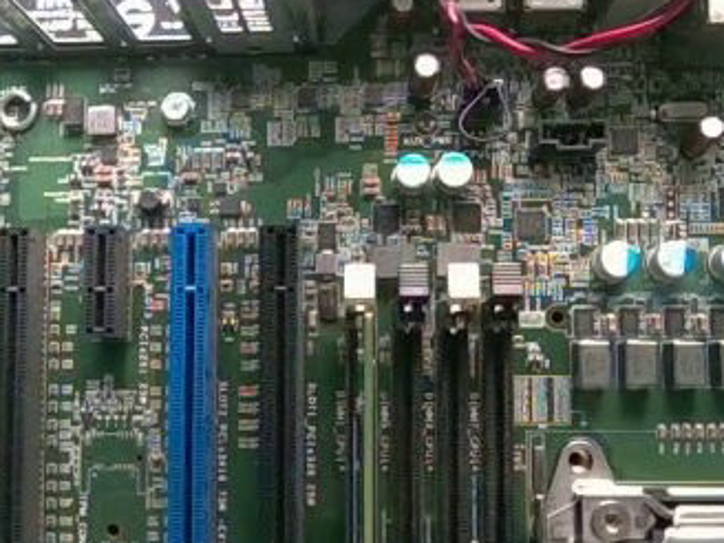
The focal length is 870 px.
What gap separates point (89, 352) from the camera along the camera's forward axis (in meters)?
0.203

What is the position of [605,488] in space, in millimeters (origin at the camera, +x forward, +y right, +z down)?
(196, 55, 49)

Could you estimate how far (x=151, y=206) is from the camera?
20.6 cm

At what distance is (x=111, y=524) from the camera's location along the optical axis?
19.9 centimetres

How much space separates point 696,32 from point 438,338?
8.6 cm

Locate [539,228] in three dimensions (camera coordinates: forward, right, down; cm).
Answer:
(20.5, 4.1, -1.0)

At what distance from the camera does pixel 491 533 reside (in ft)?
0.644

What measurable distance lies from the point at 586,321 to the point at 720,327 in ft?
0.100

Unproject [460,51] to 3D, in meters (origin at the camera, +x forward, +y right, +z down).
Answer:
(0.190, 0.021, -0.047)

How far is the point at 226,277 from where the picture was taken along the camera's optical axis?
205 mm

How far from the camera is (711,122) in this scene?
0.642 feet

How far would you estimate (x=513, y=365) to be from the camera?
0.202 metres

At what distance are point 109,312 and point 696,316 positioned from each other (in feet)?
0.442

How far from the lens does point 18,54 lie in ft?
0.683

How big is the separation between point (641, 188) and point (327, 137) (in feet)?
0.244

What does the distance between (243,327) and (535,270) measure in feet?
0.227

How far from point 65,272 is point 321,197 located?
64mm

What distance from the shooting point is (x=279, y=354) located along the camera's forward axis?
0.652 ft
